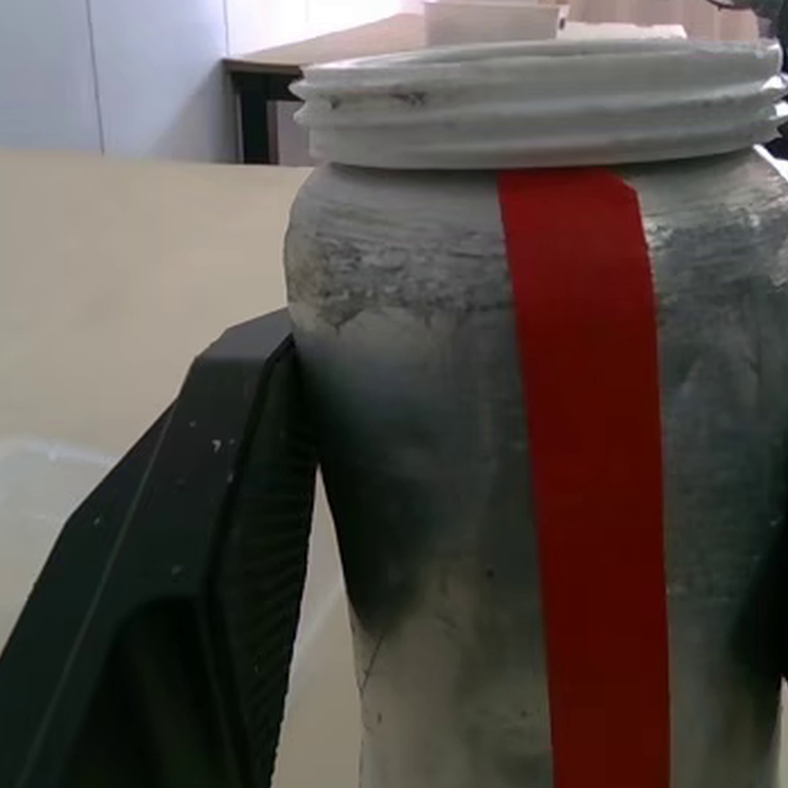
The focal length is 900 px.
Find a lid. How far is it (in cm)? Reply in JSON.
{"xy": [608, 100], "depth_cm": 6.8}
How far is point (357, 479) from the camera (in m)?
0.076
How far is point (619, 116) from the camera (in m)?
0.068
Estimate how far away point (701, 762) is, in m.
0.074
